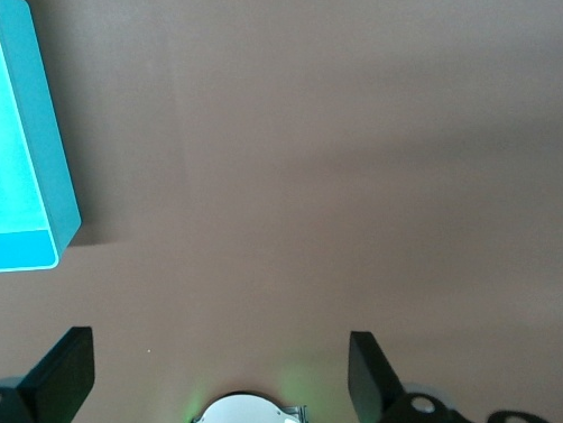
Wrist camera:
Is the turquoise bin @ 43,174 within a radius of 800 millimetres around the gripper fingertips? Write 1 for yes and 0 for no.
1
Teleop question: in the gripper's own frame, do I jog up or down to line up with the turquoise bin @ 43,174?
up
